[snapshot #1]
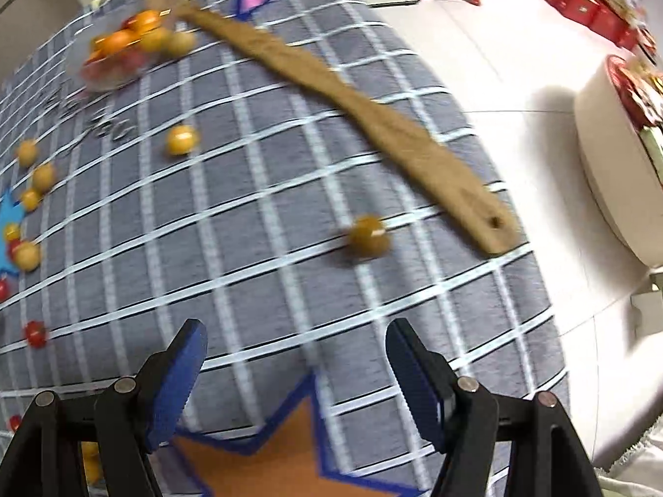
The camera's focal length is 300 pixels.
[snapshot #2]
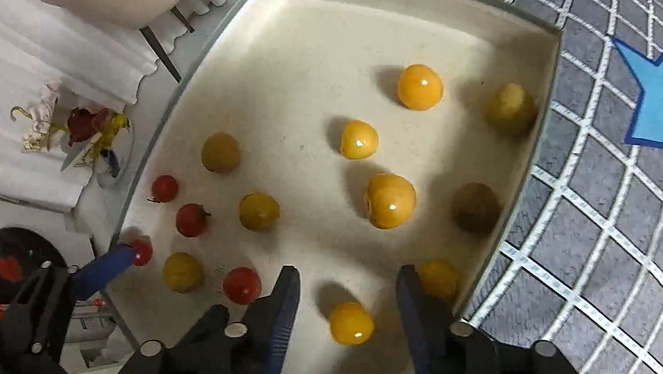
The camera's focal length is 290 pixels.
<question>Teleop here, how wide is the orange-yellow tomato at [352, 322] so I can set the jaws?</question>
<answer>about 2.1 cm</answer>
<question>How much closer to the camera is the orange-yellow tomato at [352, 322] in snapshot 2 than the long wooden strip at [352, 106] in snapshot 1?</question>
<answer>5.6 cm</answer>
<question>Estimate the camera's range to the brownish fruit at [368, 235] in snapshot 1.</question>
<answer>about 14.6 cm</answer>
